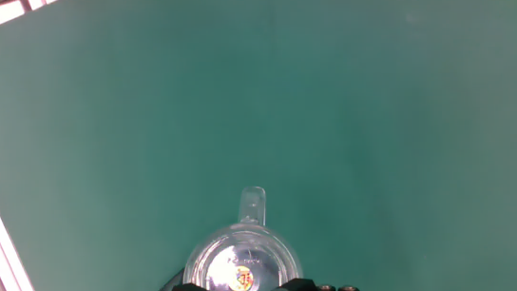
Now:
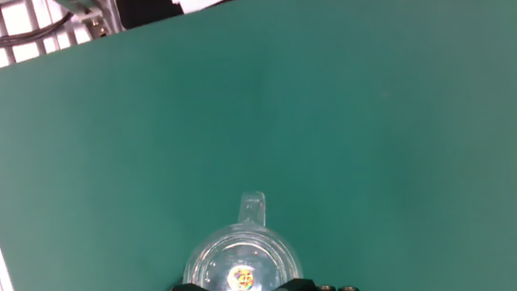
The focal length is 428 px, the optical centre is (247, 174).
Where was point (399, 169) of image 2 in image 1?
[436, 99]
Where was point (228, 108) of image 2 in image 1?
[241, 50]
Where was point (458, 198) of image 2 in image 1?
[503, 124]
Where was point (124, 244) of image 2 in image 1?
[141, 214]
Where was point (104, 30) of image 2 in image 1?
out of view
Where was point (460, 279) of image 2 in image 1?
[511, 212]
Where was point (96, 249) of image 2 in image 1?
[112, 222]
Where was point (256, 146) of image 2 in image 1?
[275, 90]
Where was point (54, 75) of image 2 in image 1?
[43, 33]
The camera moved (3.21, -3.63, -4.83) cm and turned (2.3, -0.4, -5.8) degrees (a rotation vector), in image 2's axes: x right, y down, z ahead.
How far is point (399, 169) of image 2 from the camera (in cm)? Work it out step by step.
Match in image 1: (436, 99)
Lens distortion: small
Without the rotation = (436, 99) rotated by (-2.3, 0.4, 5.8) degrees = (444, 136)
Parallax in x = 444 - 399 = 45 px
Pixels from centre = 444 - 247 = 197 px
Depth = (focal length * move right - pixels from centre * move ahead) / parallax = (428 * 3.21 - 197 * (-4.83)) / 45 = (1373.88 - (-951.51)) / 45 = 2325.39 / 45 = 51.7 cm
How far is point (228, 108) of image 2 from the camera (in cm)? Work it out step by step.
Match in image 1: (241, 50)
Lens distortion: small
Without the rotation = (241, 50) rotated by (-2.3, 0.4, 5.8) degrees = (256, 69)
Parallax in y = 69 - 108 = -39 px
Pixels from centre = 69 - 174 = -105 px
Depth = (focal length * move down - pixels from centre * move ahead) / parallax = (428 * (-3.63) - (-105) * (-4.83)) / (-39) = (-1553.64 - 507.15) / (-39) = -2060.79 / (-39) = 52.8 cm
